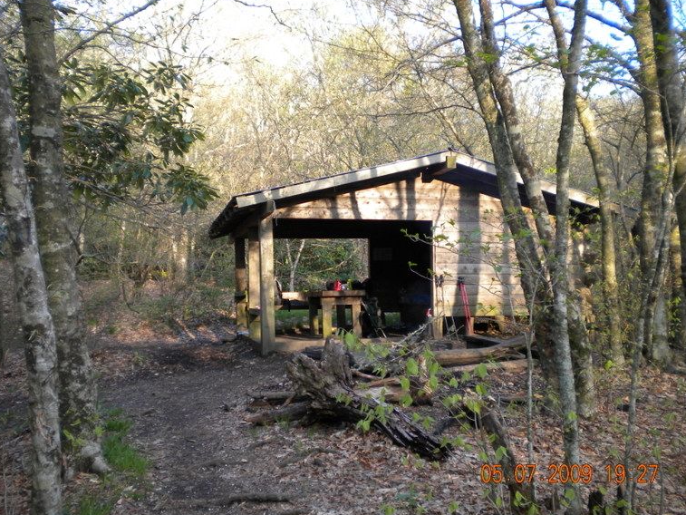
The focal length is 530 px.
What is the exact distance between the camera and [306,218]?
10.1 m

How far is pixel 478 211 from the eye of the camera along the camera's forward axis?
1109cm

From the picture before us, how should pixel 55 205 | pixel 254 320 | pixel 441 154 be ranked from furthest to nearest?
1. pixel 254 320
2. pixel 441 154
3. pixel 55 205

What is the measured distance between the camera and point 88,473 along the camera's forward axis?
4.56 meters

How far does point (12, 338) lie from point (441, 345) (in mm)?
8013

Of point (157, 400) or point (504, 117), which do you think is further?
point (157, 400)

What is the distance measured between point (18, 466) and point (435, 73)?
10.5m

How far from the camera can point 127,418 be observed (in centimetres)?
676

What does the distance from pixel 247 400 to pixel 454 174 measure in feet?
20.1

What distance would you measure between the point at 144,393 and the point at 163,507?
14.3 ft

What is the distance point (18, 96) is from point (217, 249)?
37.8ft

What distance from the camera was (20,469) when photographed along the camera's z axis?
493cm

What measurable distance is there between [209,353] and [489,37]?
8.34 m

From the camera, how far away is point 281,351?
10.2 metres

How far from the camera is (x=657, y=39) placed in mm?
3355

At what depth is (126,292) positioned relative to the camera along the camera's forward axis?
14.7m

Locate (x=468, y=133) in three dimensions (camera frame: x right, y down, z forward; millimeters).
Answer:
(4202, -4159, 17924)

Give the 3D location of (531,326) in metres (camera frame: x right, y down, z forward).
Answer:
(1.14, 0.42, 3.22)

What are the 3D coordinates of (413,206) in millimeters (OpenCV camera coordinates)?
(1426, -1034, 10755)

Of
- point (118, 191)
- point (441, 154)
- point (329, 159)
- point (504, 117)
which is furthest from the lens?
point (329, 159)

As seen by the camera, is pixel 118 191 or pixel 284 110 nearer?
pixel 118 191

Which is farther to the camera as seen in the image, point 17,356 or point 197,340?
point 197,340

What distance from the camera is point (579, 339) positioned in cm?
553
